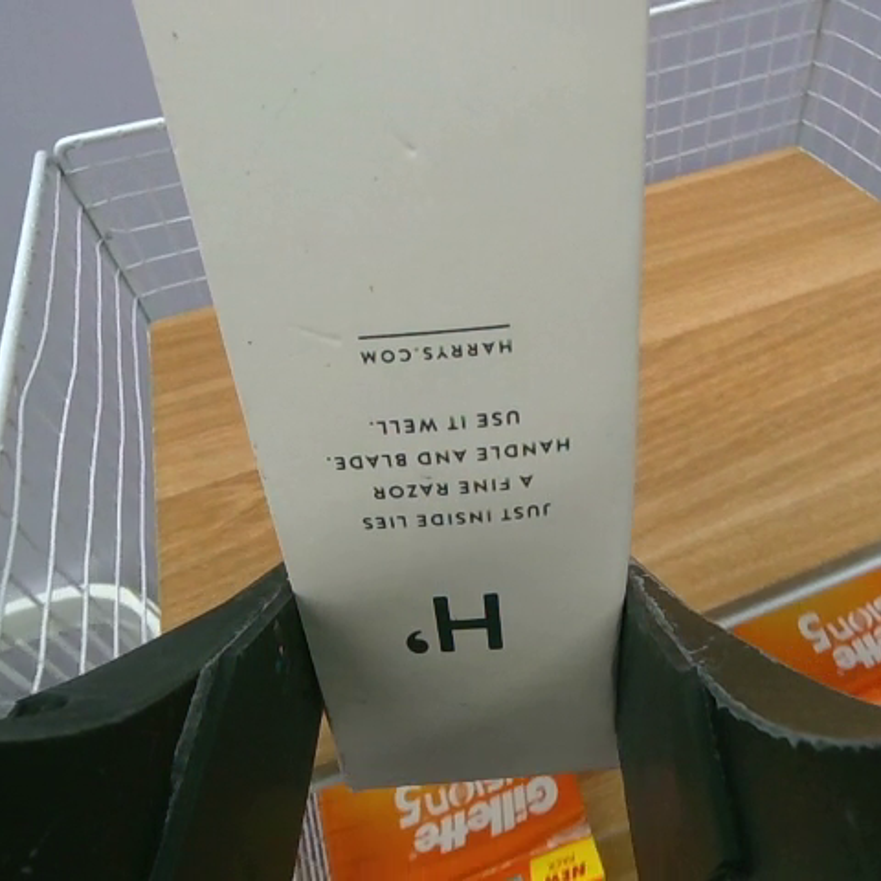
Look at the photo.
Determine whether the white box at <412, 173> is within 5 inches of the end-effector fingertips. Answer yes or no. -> yes
